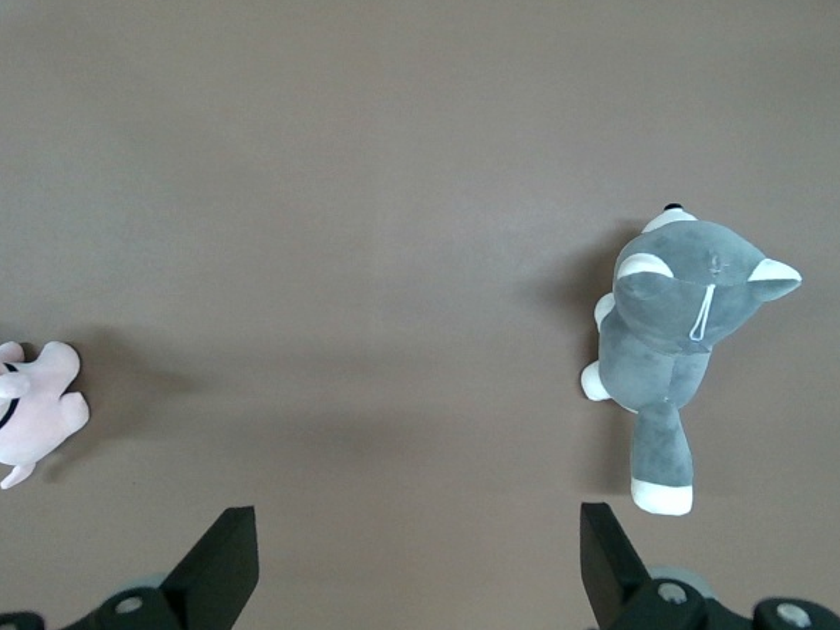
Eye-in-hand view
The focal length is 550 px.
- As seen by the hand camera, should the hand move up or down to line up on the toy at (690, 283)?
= up
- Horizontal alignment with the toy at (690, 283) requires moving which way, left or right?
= right
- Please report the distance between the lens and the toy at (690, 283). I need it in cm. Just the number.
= 42.2
